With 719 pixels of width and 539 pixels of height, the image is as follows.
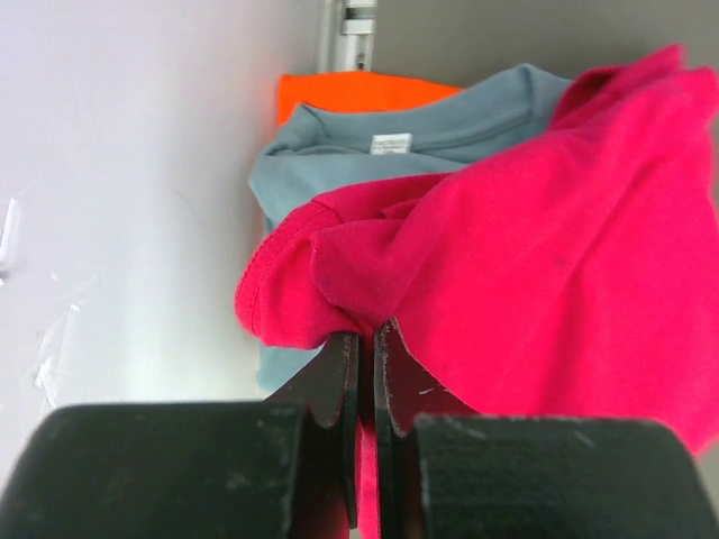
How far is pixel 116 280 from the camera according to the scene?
22.7cm

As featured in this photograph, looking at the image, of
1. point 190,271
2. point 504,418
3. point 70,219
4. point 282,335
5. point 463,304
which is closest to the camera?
point 504,418

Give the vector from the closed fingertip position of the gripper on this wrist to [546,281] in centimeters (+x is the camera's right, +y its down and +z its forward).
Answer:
(6.5, -1.5, 1.0)

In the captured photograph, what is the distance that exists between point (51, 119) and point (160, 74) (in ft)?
0.209

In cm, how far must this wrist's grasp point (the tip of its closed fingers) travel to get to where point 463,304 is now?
3.4

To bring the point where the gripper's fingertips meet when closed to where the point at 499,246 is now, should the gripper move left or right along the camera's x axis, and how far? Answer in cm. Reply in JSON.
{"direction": "right", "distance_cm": 4.5}

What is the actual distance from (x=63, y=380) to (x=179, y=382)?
8.0cm

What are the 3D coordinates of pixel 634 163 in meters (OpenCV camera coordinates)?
(0.103, -0.041, 0.167)

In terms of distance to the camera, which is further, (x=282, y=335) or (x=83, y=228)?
(x=83, y=228)

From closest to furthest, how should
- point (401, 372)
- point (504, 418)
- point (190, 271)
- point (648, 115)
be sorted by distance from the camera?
point (504, 418) → point (401, 372) → point (648, 115) → point (190, 271)

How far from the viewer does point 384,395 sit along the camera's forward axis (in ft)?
0.266

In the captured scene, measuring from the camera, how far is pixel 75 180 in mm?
198

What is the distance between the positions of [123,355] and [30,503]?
0.784ft

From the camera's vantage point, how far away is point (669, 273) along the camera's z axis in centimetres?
17.4

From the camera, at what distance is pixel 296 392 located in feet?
0.275

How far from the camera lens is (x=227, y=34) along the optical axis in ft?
0.867

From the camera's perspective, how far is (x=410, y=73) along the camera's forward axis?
11.45 inches

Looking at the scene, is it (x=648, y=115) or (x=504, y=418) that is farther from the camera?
(x=648, y=115)

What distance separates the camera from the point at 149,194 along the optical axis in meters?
0.236

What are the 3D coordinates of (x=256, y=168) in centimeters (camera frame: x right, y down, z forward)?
(-6.6, -6.1, 26.6)

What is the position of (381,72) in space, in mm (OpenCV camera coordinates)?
(11, -135, 298)

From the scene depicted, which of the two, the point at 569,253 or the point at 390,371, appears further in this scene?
the point at 569,253

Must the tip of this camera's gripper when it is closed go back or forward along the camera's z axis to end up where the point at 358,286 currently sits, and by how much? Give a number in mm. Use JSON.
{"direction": "back", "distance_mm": 25}

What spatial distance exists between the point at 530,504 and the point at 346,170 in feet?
0.756

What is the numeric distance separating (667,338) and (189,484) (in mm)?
197

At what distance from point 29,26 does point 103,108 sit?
39mm

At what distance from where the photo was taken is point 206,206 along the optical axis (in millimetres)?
276
